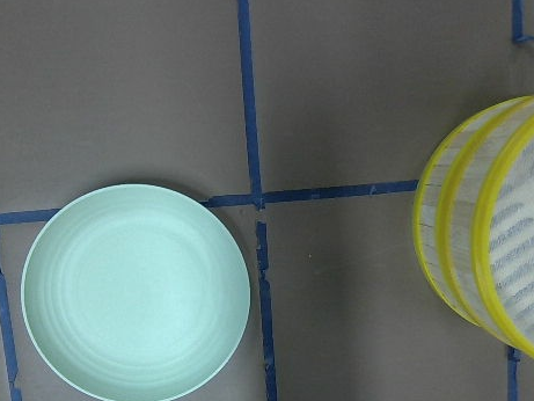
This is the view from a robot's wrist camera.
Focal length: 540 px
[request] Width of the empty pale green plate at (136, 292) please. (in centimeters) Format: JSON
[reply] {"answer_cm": 20.3}
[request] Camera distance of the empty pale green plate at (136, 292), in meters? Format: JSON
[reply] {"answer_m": 0.494}
